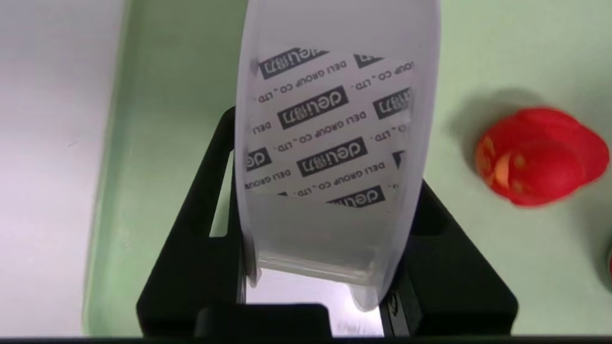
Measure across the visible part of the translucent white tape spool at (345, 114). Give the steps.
True size ≈ 5.5 cm
Edge pixels: (237, 98), (429, 127)
Size in the image = √((429 - 237)² + (127 - 98)²) = 194 px
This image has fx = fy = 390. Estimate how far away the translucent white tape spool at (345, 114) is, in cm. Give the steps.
Depth = focal length × true size / size in the image = 390 × 5.5 / 194 = 11.1 cm
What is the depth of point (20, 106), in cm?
19.2
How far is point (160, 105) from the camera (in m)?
0.188
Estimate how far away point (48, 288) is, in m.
0.208
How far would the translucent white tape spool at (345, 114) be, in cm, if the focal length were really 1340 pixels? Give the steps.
Depth = focal length × true size / size in the image = 1340 × 5.5 / 194 = 38.0 cm
